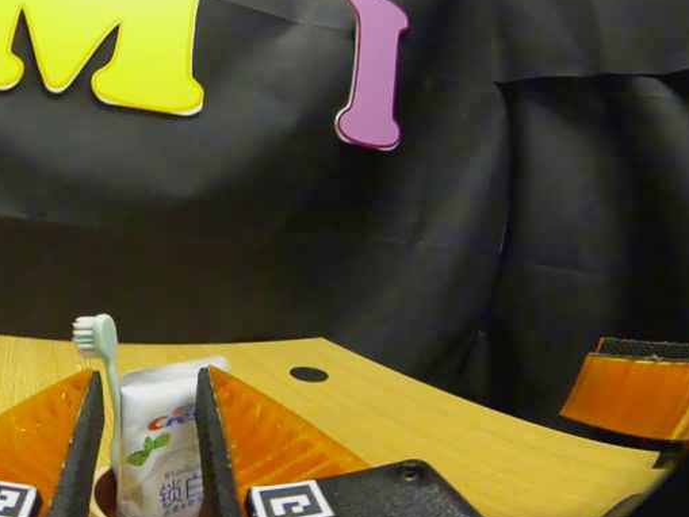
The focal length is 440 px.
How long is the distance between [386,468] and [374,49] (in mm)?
716

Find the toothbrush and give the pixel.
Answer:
(99, 352)

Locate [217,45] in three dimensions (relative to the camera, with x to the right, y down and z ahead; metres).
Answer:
(-0.149, -0.321, 0.493)

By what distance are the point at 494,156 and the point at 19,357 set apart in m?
0.853

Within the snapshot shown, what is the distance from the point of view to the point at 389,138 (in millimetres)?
687

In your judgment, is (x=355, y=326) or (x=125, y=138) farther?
(x=355, y=326)

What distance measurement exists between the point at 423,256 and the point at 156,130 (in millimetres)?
503

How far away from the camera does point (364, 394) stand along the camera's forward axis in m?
0.480

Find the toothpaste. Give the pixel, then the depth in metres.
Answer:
(161,460), 0.133 metres

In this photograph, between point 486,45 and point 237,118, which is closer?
point 237,118

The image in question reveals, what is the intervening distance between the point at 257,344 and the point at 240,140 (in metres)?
0.323

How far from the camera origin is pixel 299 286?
66.1 cm

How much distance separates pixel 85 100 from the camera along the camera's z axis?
395mm

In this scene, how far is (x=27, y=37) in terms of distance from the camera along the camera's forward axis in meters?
0.336

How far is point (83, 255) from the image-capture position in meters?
0.423

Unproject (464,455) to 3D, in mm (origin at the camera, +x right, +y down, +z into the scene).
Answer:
(135, 206, 364)

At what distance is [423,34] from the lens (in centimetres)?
72.3

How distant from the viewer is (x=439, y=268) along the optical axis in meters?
0.788

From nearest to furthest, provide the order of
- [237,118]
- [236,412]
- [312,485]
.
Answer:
[312,485]
[236,412]
[237,118]
